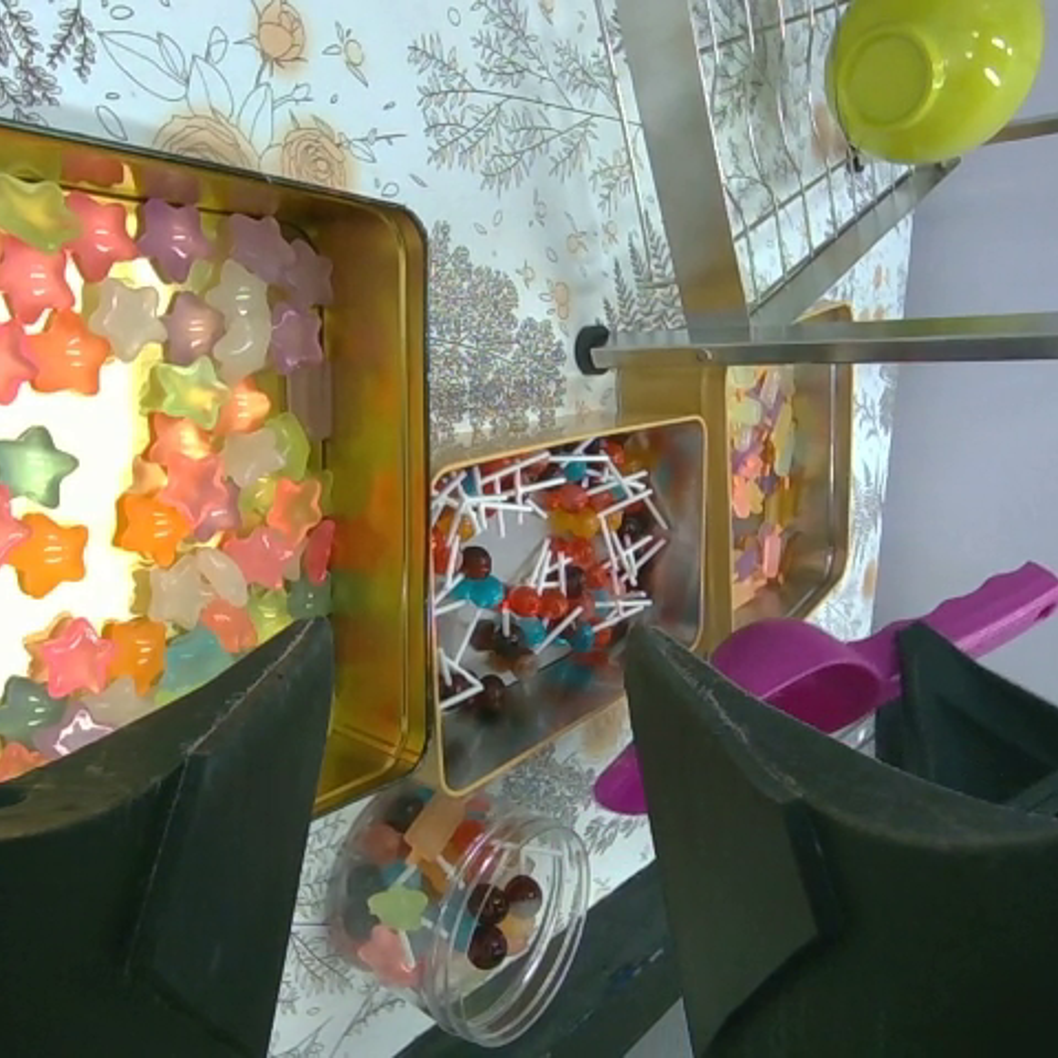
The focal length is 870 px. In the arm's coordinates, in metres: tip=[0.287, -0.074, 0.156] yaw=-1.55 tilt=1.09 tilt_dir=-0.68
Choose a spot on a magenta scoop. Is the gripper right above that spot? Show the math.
Magenta scoop: at (823, 682)
Where the gripper would land: (94, 561)
Error right in the picture ~ 0.227 m
Error up in the picture ~ -0.064 m
Picture right, in the arm's axes = (cos(yaw), sin(yaw)) = (cos(-1.55), sin(-1.55)) = (0.021, -1.000)
Picture up, in the arm's axes = (-sin(yaw), cos(yaw)) = (1.000, 0.021)
Move = error right * picture right + error up * picture up = 0.227 * (0.021, -1.000) + (-0.064) * (1.000, 0.021) = (-0.059, -0.228) m
Goal = tip + move = (0.287, -0.074) + (-0.059, -0.228) = (0.228, -0.302) m
Length of the move = sqrt((-0.059)**2 + (-0.228)**2) = 0.236 m
Lined up (within 0.02 m)? 0.236 >= 0.02, so no
